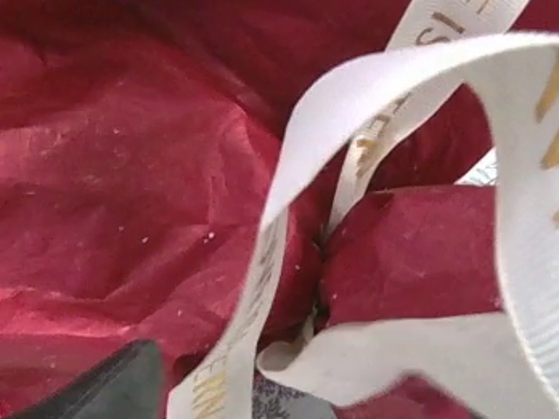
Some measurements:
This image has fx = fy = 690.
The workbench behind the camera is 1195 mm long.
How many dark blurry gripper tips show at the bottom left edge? There is one dark blurry tip there.
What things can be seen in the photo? Crinkled wrapping, ribbon with lettering, a dark blurry tip
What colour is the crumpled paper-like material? Dark red
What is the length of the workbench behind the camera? The workbench is 1195 mm long.
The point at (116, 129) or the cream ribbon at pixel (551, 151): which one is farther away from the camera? The point at (116, 129).
